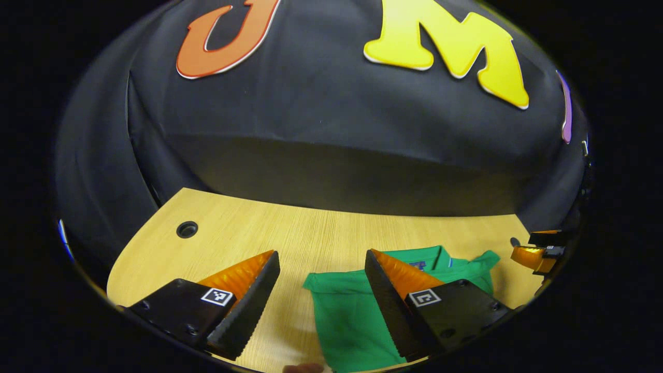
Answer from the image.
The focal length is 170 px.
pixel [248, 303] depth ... 63 millimeters
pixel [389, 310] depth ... 72 millimeters
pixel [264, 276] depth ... 98 millimeters
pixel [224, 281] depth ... 76 millimeters
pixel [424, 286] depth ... 76 millimeters
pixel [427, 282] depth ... 81 millimeters
